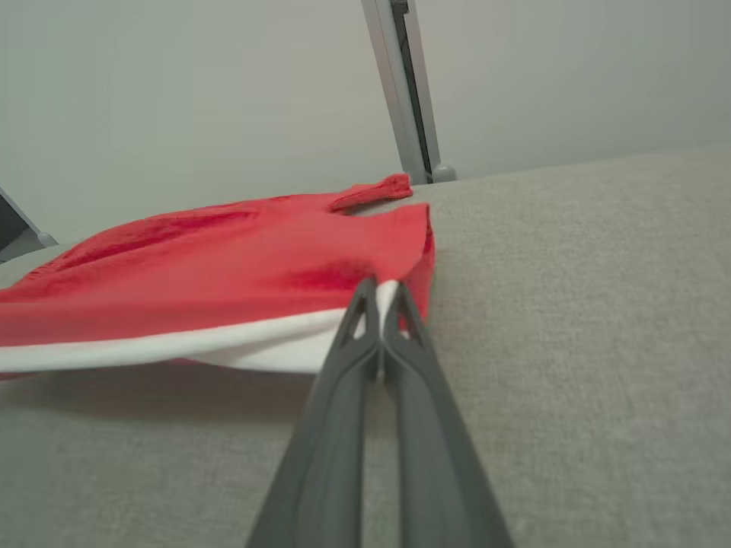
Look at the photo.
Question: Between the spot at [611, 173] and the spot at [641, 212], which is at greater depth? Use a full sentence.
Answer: Seen from the camera, of the spot at [611, 173] and the spot at [641, 212] the further one is the spot at [611, 173].

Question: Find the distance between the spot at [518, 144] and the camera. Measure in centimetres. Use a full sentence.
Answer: The camera's distance to the spot at [518, 144] comes out to 56.0 cm.

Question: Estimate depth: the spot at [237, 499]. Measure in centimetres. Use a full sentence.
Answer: The camera is separated from the spot at [237, 499] by 14.8 cm.

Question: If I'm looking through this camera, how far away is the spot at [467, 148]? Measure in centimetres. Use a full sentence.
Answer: Looking through the camera, the spot at [467, 148] is about 58.4 cm away.

